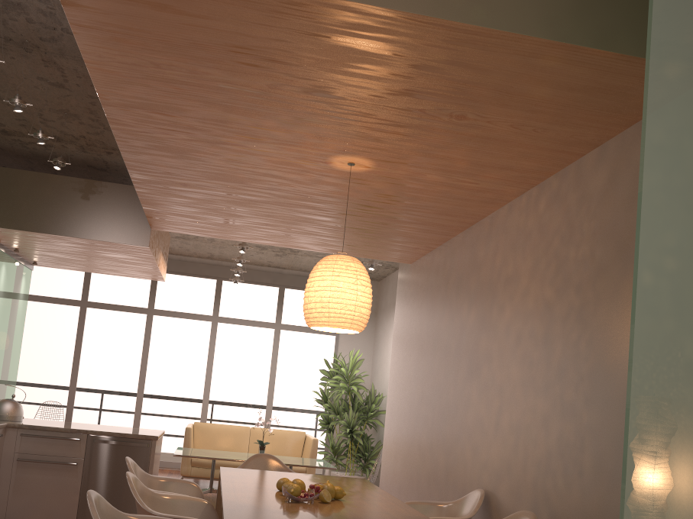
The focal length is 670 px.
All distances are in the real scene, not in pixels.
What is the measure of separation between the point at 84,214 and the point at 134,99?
3154 millimetres

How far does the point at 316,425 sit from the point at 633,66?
881cm

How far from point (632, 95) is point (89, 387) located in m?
9.25

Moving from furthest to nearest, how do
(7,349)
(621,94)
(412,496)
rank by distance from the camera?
(7,349), (412,496), (621,94)

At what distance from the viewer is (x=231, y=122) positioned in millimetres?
3769

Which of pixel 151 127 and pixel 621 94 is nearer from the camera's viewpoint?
pixel 621 94

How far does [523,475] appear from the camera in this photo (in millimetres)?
3838

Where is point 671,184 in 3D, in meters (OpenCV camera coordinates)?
(0.68, -0.16, 1.47)

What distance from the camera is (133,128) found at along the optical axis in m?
3.99

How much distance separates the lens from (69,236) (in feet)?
20.8

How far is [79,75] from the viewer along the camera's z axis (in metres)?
4.79

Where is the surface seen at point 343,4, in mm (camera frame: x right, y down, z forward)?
(-13, -929, 2601)

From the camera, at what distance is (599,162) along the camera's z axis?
361 centimetres

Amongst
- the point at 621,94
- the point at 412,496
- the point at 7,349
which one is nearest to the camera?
the point at 621,94

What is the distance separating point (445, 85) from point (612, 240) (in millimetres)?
1114

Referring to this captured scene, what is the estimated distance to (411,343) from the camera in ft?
21.3

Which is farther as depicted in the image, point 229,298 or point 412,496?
point 229,298

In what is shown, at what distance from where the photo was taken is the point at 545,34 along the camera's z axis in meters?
2.71

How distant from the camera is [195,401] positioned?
10.5 meters

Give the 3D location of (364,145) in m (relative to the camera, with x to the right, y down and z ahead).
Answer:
(0.10, -0.64, 3.92)

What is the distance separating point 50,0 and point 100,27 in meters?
1.26

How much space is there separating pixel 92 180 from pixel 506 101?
14.8ft

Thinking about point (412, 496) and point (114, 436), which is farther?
point (412, 496)
